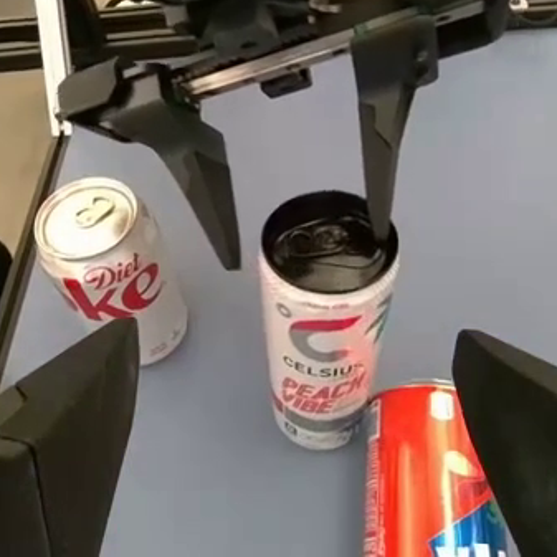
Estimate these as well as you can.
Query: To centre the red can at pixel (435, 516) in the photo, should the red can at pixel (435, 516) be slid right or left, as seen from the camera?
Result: left
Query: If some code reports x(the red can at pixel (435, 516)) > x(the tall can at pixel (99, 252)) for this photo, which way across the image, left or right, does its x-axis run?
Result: right
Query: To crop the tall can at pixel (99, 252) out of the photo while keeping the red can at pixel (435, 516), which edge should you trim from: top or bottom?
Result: top
